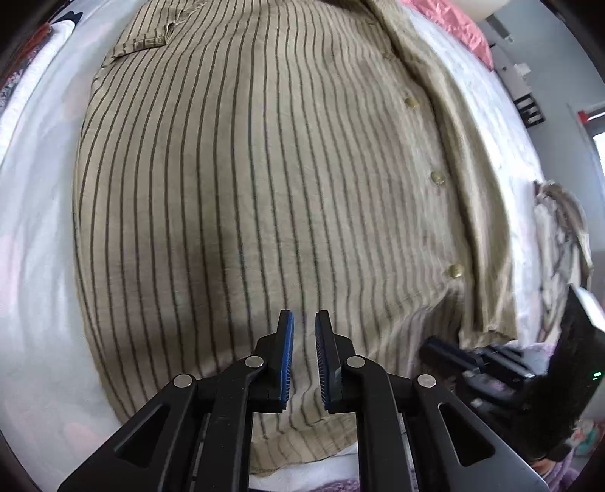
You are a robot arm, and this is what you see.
(1) Between pixel [230, 398] and pixel [377, 230], what's closest to the camera? Answer in a sentence.
Solution: I'd say pixel [230, 398].
(2) How far into the scene is pixel [129, 261], counting from the camera? Tell me briefly.
Solution: 4.0 inches, roughly.
(3) So how far away from us is pixel [275, 364] in this picture? Tell me briefly.
Solution: Roughly 3.3 inches from the viewpoint.
